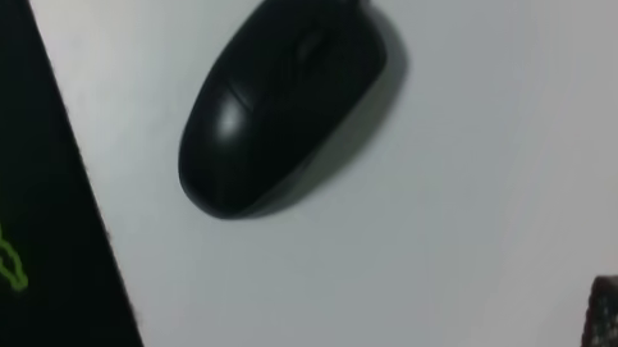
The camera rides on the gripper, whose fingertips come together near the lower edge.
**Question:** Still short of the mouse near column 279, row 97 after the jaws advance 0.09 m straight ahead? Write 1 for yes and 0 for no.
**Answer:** 1

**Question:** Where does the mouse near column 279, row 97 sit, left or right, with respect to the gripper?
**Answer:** right

